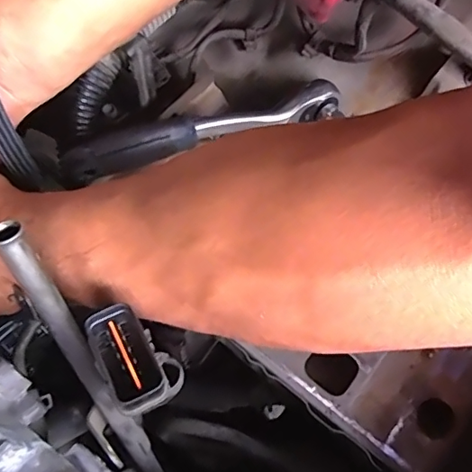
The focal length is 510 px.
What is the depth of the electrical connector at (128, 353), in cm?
21.9
